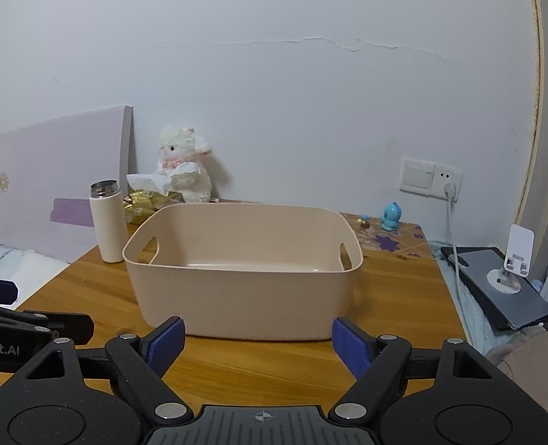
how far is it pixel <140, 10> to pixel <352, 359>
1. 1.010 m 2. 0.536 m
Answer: 1
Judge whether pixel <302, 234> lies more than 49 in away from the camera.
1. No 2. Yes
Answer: 1
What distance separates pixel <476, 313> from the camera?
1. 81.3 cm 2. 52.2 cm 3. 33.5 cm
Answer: 2
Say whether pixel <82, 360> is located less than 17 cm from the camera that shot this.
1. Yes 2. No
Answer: 1
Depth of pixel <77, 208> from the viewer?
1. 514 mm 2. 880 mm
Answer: 2
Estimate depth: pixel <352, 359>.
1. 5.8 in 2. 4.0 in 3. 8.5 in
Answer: 2
